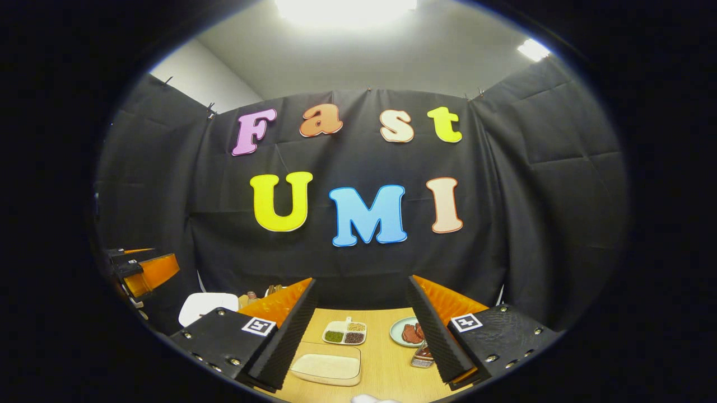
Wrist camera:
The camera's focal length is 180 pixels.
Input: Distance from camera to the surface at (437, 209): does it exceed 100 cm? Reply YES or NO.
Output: NO.
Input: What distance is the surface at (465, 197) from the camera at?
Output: 88.2 cm.
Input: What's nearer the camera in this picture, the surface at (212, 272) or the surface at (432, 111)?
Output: The surface at (212, 272).
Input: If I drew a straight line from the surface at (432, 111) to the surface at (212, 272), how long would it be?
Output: 178.4 cm.
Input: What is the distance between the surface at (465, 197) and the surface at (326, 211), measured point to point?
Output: 74.0 cm.
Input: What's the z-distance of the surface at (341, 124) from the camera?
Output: 89.4 cm.
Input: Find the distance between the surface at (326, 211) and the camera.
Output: 83.8 cm.
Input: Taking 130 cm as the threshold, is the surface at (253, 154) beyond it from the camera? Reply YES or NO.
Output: NO.
